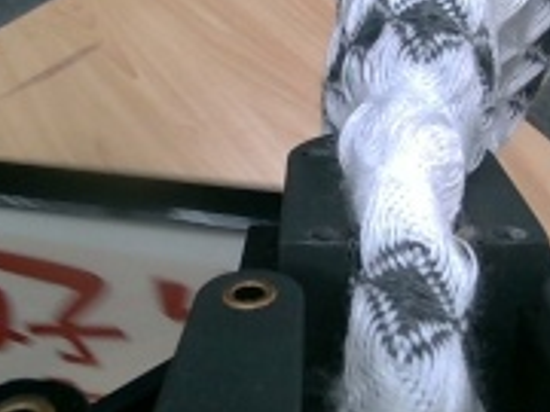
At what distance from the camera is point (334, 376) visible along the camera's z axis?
0.270ft

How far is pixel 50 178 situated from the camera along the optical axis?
0.15 m

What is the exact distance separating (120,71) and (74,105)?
44 mm

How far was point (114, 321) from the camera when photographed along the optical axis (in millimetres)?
166

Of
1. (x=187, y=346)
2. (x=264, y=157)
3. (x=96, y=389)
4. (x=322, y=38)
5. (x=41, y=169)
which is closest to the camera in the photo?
(x=187, y=346)

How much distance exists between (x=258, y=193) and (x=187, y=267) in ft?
0.08

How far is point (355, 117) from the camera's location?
3.38 inches

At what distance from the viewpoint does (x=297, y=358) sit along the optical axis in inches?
2.49

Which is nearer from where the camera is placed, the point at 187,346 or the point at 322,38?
the point at 187,346

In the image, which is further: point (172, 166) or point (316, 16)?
point (316, 16)

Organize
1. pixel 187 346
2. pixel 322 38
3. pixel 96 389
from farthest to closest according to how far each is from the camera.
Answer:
1. pixel 322 38
2. pixel 96 389
3. pixel 187 346

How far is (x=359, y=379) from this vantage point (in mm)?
75

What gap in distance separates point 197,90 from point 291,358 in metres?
0.47

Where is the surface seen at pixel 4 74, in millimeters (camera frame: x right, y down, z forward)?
(-216, -107, 545)

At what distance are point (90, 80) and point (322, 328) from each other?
1.602 ft

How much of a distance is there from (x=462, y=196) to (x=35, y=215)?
9.7 cm

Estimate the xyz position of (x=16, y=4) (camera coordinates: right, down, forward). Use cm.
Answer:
(-50.2, -39.7, 131.2)

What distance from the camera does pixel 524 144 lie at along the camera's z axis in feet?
1.48

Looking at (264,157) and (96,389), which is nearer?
(96,389)

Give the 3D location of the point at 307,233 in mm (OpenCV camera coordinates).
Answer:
(4, 3, 81)

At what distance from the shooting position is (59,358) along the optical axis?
7.13 inches

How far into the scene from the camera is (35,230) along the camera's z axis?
0.493 feet
